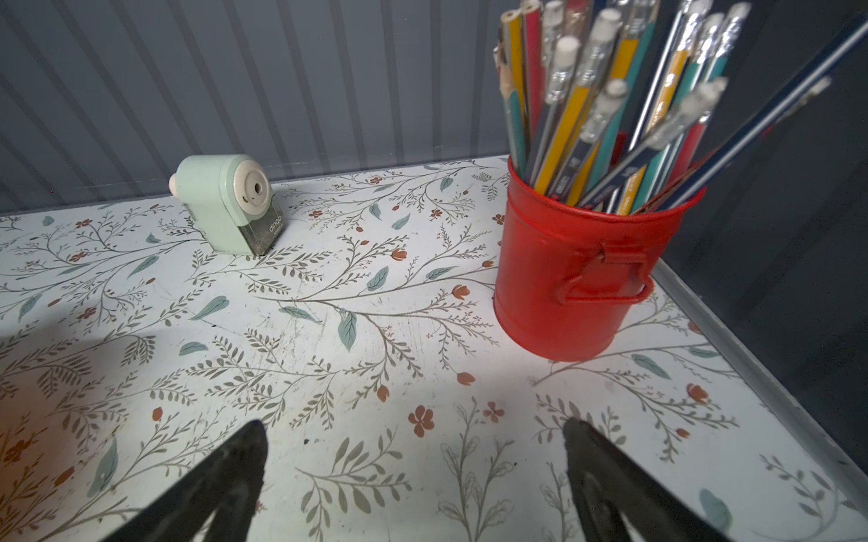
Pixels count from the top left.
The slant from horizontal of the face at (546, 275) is 89 degrees.
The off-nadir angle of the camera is 46 degrees.
